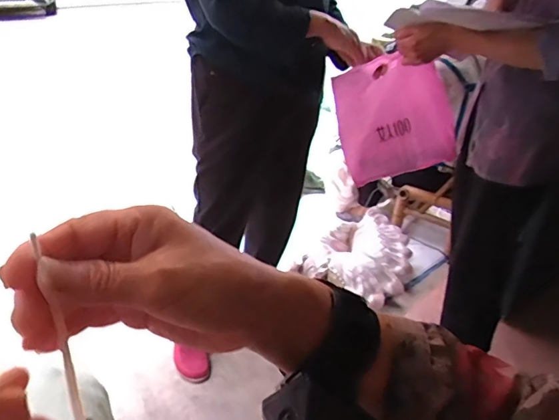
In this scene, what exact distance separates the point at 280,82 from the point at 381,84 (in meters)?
0.24

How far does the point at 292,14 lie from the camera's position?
0.96 m

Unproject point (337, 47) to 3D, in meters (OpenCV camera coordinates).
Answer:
(0.135, -0.379, 1.056)

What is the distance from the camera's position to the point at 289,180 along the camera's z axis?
1399 millimetres

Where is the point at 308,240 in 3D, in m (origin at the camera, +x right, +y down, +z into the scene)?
(0.110, 0.117, 1.738)

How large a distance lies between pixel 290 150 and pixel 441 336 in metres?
1.06

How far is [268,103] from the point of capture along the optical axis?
1.16 m

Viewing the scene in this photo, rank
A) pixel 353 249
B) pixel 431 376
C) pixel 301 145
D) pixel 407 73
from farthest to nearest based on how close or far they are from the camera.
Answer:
pixel 353 249 > pixel 301 145 > pixel 407 73 > pixel 431 376

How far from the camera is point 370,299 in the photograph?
1621 millimetres

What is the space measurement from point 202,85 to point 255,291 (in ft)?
3.14

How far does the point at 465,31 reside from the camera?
0.89 meters

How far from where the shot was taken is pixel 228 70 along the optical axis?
1075mm

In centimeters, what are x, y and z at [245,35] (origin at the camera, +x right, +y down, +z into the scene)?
(-7.6, -38.6, 100.7)

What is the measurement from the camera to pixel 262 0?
938 mm

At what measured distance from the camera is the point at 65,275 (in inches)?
7.73

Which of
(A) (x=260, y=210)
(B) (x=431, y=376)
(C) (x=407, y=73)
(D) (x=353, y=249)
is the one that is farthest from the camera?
(D) (x=353, y=249)

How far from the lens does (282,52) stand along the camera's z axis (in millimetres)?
1035

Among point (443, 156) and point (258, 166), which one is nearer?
point (443, 156)

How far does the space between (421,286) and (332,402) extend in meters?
1.64

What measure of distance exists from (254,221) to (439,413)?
4.073 feet

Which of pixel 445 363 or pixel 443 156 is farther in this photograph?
pixel 443 156

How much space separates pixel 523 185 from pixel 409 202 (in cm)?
117.1
